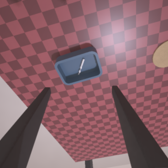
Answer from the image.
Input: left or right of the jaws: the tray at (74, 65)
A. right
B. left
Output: B
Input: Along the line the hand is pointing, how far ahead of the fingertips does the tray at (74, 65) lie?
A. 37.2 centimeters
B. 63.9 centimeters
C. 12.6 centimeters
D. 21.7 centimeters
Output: D
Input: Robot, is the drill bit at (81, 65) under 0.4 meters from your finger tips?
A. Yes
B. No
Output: A
